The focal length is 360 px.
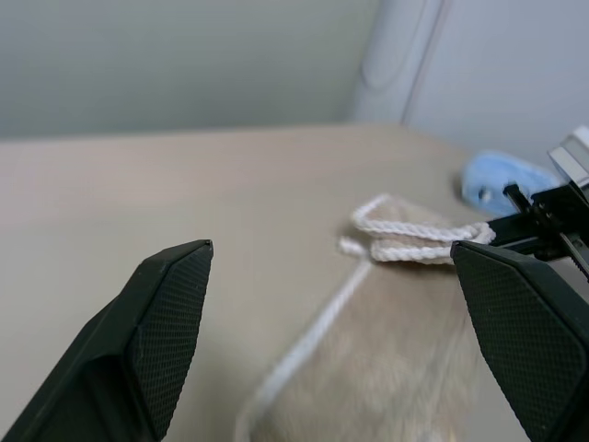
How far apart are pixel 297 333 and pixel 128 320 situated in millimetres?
192

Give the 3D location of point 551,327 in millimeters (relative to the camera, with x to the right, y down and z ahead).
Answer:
(45, 19, 63)

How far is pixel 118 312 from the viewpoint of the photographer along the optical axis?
0.210ft

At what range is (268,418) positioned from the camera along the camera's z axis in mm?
189

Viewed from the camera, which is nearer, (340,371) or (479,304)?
(479,304)

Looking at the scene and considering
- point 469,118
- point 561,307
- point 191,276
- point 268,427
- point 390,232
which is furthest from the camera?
point 469,118

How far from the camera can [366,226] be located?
0.348 m

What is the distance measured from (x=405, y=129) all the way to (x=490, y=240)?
60.6 cm

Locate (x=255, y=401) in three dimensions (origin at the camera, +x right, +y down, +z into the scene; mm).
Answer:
(-21, 97, 195)

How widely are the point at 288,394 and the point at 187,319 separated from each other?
143 millimetres

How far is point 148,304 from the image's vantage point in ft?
0.215

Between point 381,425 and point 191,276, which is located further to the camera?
point 381,425

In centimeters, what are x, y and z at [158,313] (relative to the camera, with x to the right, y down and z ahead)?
(-2.6, 1.7, 6.8)

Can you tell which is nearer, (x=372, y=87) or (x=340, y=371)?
(x=340, y=371)

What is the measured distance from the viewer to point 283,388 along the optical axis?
0.206 meters

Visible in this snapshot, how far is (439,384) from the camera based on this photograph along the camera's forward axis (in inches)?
9.09

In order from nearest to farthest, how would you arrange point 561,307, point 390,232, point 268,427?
1. point 561,307
2. point 268,427
3. point 390,232

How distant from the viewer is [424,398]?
21.9cm

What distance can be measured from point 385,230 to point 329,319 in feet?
0.385

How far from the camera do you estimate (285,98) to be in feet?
2.792

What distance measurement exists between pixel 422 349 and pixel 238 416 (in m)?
0.137

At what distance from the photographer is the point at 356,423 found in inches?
7.72
